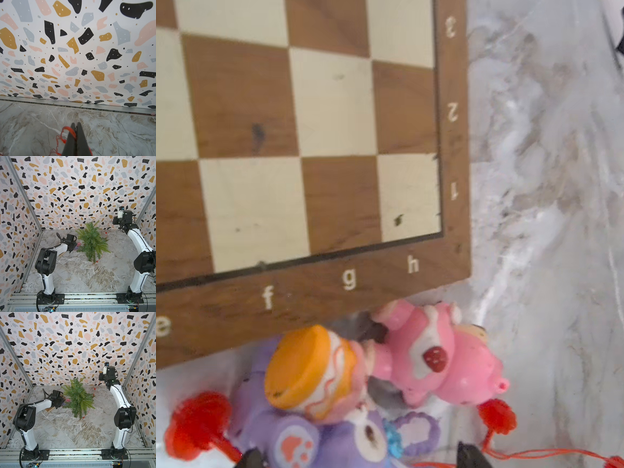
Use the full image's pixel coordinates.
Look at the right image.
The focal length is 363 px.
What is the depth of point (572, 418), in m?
0.26
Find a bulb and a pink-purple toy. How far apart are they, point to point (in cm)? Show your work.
Bulb: at (196, 426), depth ≈ 11.0 cm
Pink-purple toy: at (335, 446), depth ≈ 10.9 cm
Gap across the image ≈ 4.3 cm
Depth gap = 11.0 - 10.9 = 0.1 cm
Straight-line distance = √(gap across the image² + depth gap²) = √(4.3² + 0.1²) = 4.3 cm
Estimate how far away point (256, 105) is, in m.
0.09
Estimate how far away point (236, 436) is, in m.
0.11
